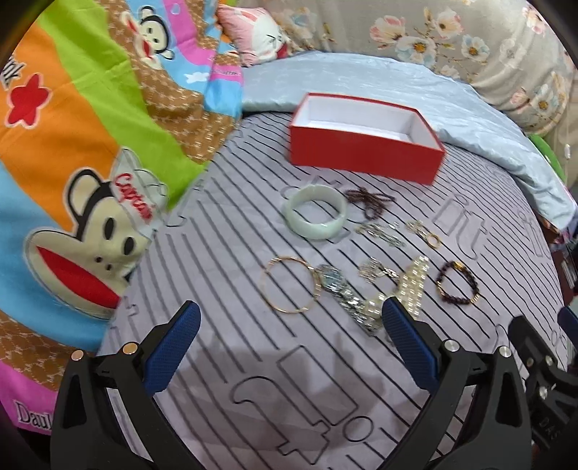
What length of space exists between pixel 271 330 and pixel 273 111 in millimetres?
462

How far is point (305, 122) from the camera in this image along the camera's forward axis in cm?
38.5

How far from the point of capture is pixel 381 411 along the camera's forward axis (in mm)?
129

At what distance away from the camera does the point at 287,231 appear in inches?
9.77

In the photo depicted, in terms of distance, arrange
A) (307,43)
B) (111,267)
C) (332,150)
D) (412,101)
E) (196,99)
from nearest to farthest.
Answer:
(111,267) < (332,150) < (196,99) < (412,101) < (307,43)

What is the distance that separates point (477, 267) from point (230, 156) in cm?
39.9

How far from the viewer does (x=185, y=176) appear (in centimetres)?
34.5

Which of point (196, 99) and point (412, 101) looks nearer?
point (196, 99)

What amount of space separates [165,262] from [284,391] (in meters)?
0.186

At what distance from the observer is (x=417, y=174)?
0.919 feet

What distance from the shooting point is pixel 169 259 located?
22.9cm

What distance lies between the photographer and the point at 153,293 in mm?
203

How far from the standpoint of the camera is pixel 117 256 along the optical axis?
21.2 centimetres

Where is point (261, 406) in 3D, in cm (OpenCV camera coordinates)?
(-2.2, 14.0, 14.1)

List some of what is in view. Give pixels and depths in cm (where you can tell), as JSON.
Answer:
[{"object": "thin gold bangle", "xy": [290, 289]}, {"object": "open red box", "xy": [365, 155], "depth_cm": 28.2}, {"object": "dark bead string", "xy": [368, 201]}, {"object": "pale green bangle", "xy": [315, 216]}, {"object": "pearl bracelet", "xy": [412, 285]}, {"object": "silver watch", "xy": [343, 293], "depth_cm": 20.2}]

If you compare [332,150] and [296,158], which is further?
[296,158]

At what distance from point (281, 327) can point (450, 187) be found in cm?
33.0

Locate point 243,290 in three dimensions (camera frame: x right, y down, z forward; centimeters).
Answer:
(-4.4, 5.4, 20.8)
